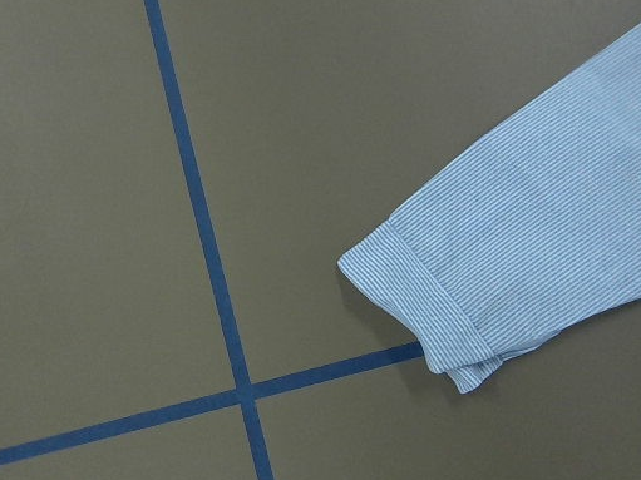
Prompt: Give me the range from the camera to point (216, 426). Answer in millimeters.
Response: about 373 mm

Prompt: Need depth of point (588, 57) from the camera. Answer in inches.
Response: about 15.8 in

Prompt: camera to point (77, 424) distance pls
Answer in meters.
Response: about 0.375 m

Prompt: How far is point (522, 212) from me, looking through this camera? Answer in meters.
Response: about 0.386 m

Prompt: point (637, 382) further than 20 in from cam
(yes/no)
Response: no

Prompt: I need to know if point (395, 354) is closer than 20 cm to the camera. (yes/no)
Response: no

